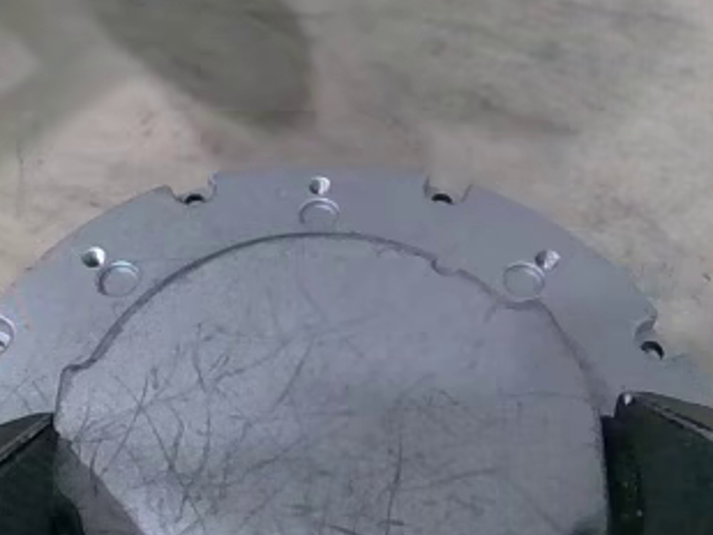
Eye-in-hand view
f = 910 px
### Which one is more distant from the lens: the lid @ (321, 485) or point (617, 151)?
point (617, 151)

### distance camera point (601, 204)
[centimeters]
Depth: 17.1 centimeters.

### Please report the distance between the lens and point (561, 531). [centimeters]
That's 9.4 centimeters.

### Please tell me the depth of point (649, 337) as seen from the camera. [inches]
The depth is 4.5 inches.

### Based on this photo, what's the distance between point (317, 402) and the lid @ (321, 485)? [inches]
roughly 0.4 inches

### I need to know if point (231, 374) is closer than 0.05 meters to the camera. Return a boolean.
false

